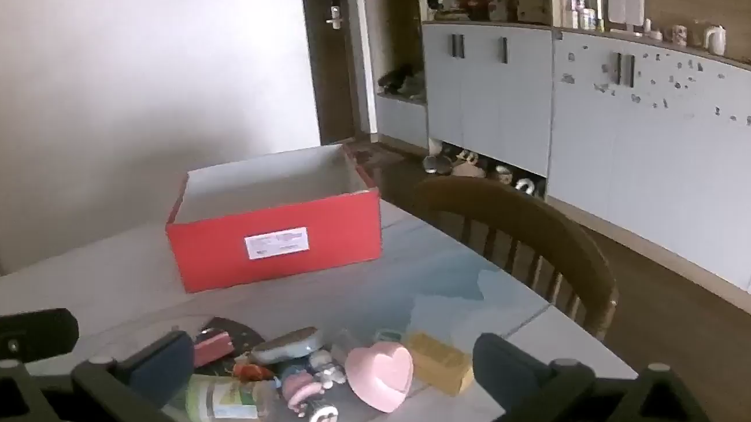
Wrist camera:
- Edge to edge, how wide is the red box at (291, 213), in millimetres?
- 268 millimetres
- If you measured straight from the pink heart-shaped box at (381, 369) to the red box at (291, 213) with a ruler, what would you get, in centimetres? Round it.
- 24 centimetres
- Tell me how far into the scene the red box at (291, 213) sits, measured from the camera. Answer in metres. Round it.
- 0.52 metres
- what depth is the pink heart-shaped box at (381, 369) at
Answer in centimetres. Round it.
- 34 centimetres
